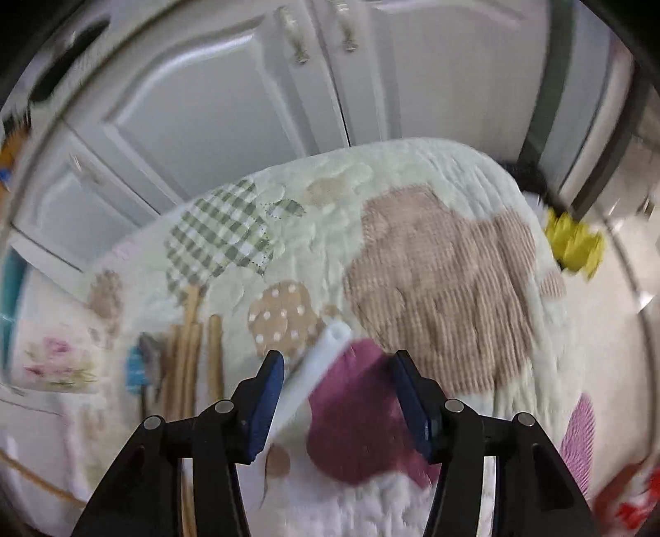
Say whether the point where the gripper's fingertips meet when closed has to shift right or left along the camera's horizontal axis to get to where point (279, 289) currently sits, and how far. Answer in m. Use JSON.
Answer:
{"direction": "left", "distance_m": 0.033}

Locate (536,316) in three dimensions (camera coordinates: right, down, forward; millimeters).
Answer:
(111, 12, 106)

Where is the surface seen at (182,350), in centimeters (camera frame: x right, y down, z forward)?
(-10.0, 3.8, 14.7)

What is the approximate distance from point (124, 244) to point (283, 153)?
12.81 inches

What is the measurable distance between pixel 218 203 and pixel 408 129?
40.4 centimetres

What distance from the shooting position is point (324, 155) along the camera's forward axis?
0.184 meters

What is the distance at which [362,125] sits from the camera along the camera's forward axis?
0.389m

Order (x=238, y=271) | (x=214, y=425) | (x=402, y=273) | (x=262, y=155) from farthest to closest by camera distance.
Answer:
(x=262, y=155)
(x=238, y=271)
(x=402, y=273)
(x=214, y=425)

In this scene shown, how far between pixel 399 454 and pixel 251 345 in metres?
0.101

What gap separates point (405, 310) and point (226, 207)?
0.524 ft

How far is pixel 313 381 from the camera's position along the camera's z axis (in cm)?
12.7

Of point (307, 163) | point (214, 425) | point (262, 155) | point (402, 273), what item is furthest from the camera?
point (262, 155)

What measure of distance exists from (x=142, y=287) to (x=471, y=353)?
0.257m

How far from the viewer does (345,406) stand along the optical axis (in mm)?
119

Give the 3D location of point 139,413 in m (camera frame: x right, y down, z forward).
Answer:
(-0.155, 0.096, 0.143)

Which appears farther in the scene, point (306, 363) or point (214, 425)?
point (306, 363)

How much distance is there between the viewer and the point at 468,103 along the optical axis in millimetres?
336

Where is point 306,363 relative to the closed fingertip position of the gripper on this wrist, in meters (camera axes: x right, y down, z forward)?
(-0.015, 0.001, 0.002)

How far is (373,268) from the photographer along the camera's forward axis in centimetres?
14.1

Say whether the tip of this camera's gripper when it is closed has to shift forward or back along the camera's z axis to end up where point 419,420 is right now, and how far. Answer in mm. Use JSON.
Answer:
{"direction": "back", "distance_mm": 54}

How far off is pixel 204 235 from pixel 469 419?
0.681ft

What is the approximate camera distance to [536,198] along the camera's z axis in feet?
1.201

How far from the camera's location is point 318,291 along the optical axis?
0.144m

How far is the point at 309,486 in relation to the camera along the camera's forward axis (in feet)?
0.349

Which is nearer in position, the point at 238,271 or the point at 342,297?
the point at 342,297

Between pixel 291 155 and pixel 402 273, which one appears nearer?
pixel 402 273

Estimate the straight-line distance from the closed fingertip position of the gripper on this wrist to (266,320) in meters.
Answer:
0.048
